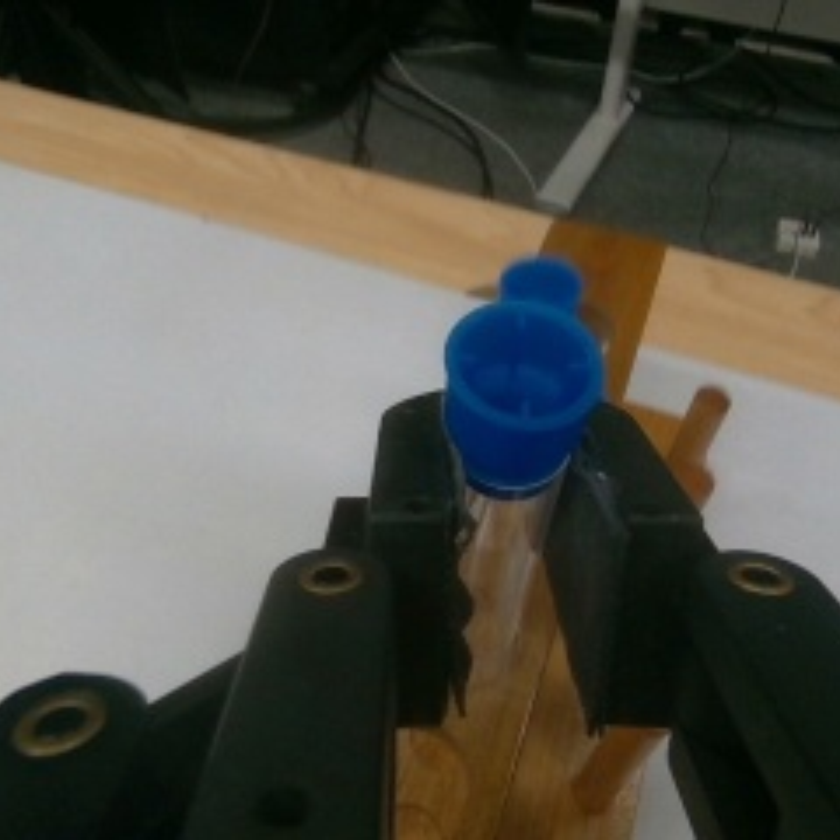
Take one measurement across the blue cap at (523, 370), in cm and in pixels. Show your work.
Real span ≈ 2.1 cm
Edge pixels: (523, 295), (523, 495)
Apparent span = 495 - 295 = 200 px
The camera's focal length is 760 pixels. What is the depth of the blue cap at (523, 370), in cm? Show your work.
Depth = focal length · real span / apparent span = 760 · 2.1 / 200 = 8.0 cm
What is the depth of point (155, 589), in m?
0.24
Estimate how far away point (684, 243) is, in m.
1.37
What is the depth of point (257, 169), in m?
0.44
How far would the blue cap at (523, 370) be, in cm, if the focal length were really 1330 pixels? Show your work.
Depth = focal length · real span / apparent span = 1330 · 2.1 / 200 = 14.0 cm
